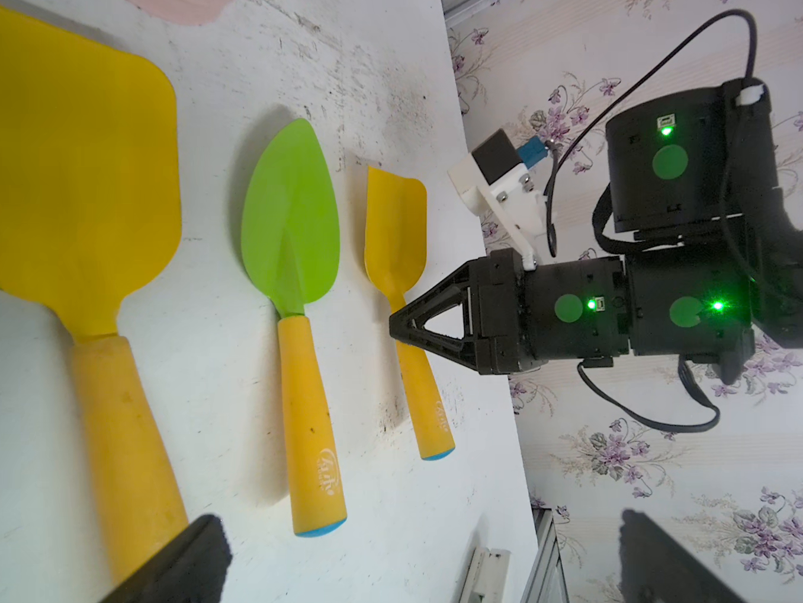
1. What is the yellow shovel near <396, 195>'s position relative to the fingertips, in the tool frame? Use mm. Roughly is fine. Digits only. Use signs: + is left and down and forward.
[28, -21, 251]
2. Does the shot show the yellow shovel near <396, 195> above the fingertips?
yes
